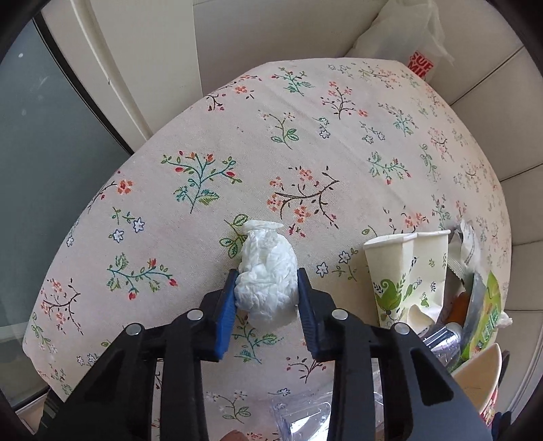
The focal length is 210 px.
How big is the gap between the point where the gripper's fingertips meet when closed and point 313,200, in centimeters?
6.2

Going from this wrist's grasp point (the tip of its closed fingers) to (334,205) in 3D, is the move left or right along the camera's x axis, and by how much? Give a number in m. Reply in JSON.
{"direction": "right", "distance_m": 0.048}

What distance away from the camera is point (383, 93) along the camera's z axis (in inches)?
7.17

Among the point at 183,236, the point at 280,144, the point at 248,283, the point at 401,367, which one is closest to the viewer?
the point at 401,367

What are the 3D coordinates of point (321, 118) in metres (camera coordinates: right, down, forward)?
(0.045, -0.090, 0.157)

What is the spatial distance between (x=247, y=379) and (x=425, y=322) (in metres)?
0.137

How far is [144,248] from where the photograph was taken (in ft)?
0.394

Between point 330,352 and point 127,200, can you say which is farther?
point 127,200

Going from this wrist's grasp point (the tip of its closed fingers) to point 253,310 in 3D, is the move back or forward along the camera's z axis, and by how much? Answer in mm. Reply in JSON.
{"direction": "back", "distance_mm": 30}

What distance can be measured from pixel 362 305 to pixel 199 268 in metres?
0.117

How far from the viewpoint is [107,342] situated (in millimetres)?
102

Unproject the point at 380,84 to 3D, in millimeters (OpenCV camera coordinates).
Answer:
(139, -172, 186)

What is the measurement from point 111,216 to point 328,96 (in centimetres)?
21.0

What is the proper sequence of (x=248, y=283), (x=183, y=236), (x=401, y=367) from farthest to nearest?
(x=183, y=236) → (x=248, y=283) → (x=401, y=367)

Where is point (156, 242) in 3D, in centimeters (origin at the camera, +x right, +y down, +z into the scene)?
(-7.2, 1.2, 12.2)

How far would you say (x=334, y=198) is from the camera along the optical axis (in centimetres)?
14.5

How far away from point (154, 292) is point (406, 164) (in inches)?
9.37

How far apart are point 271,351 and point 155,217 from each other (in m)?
0.118

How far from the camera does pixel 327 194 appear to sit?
145 mm

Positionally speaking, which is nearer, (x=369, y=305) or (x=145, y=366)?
(x=145, y=366)

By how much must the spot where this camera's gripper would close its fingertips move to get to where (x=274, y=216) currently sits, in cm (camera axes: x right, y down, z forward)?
(0.5, -4.0, 0.6)

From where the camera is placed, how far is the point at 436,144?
0.182m

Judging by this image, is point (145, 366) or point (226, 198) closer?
point (145, 366)

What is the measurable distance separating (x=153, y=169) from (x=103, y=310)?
111 millimetres

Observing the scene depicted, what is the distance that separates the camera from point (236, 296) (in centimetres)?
10.2

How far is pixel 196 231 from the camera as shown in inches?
5.01

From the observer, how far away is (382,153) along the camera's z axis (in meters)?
0.161
